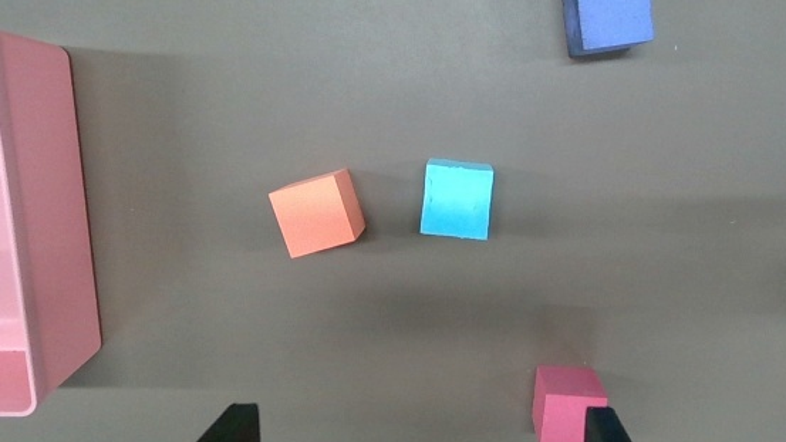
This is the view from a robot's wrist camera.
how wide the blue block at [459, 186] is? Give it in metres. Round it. around 0.06 metres
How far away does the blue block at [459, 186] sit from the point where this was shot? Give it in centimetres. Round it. around 47 centimetres
